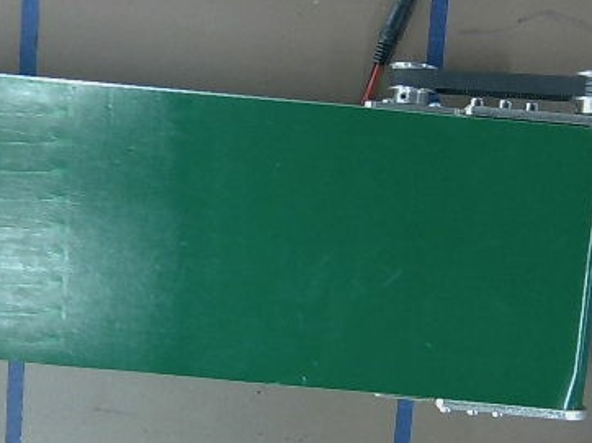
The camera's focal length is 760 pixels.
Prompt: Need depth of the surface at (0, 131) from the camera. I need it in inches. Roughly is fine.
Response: 16 in.

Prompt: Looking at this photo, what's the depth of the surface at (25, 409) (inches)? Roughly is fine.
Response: 19 in.

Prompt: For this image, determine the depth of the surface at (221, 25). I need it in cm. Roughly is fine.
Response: 46 cm.

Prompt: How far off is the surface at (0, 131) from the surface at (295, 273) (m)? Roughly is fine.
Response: 0.17 m.

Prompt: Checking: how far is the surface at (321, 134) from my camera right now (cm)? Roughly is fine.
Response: 39 cm.

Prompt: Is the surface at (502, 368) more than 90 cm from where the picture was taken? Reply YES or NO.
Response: NO.

